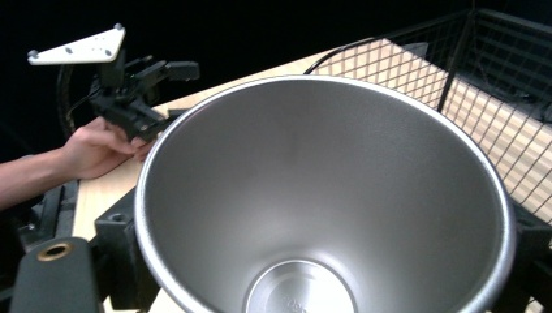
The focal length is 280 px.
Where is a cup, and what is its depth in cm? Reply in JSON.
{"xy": [319, 201], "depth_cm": 11.8}
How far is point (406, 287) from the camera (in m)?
0.085
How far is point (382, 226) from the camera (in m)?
0.100
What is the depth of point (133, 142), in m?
0.377
